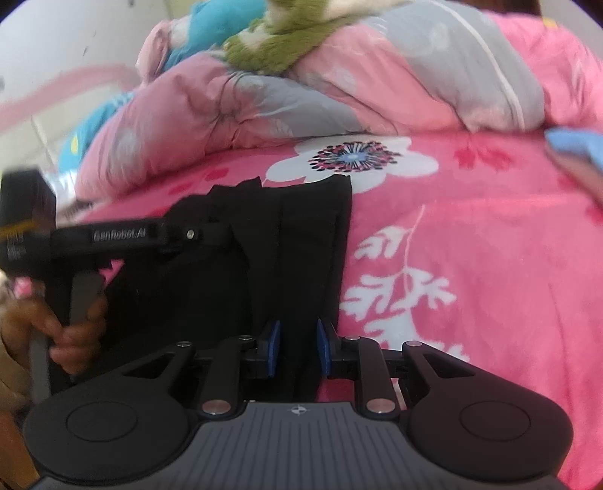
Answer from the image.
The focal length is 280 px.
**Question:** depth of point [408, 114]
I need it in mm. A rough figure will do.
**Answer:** 389 millimeters

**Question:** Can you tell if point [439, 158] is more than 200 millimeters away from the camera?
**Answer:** yes

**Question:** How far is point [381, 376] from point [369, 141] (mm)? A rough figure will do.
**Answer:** 427 millimeters

